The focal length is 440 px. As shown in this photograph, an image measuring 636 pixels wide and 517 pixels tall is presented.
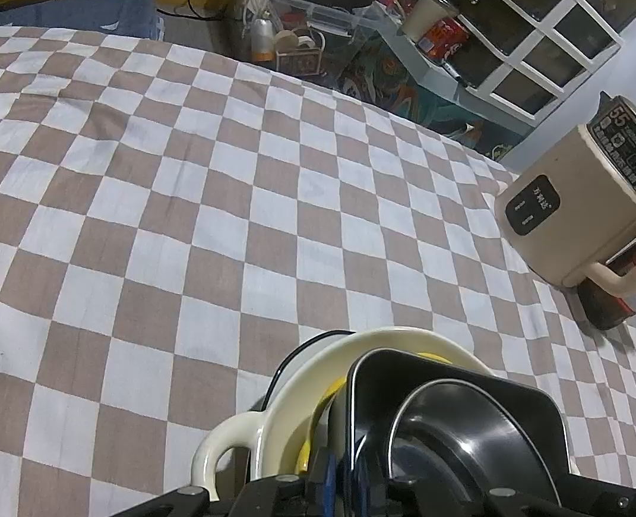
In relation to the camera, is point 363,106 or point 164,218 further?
point 363,106

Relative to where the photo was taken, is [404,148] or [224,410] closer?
[224,410]

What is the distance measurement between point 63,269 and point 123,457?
0.120 meters

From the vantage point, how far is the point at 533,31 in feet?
2.061

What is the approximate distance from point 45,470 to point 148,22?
86.4 cm

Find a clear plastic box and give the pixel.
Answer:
(304,12)

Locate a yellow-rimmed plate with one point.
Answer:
(325, 390)

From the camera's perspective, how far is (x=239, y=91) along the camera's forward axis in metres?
0.428

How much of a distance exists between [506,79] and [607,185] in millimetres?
440

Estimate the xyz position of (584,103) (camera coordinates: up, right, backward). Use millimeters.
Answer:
(346, 517, -745)

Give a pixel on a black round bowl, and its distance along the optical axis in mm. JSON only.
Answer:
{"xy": [459, 434], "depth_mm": 186}

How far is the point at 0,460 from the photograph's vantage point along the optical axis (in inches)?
6.29

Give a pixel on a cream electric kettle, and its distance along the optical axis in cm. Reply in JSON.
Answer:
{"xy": [589, 201], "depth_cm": 39.2}

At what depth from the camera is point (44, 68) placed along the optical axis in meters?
0.341

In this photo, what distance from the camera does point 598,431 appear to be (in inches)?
13.79

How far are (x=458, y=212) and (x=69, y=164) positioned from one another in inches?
14.56

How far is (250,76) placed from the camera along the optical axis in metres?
0.447

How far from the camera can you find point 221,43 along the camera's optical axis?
90.5cm

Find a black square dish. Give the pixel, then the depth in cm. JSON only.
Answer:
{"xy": [470, 384], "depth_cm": 18.1}

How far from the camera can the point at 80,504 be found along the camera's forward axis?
0.543 ft

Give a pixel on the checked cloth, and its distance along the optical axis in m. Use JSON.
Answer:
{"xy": [113, 218], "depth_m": 0.275}

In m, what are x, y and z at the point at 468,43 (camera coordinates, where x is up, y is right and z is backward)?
(0.415, 0.263, -0.726)

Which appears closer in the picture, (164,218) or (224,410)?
(224,410)
